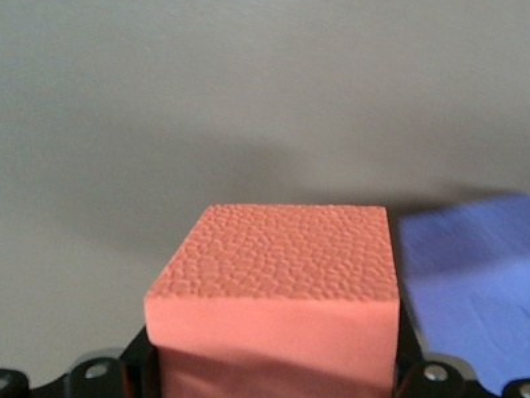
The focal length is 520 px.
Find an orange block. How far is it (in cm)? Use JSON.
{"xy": [272, 309], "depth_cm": 11.6}
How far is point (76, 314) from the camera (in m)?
0.274
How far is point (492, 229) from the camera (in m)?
0.209
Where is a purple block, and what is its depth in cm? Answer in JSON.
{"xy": [490, 270], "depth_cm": 18.1}
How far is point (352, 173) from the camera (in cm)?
24.0
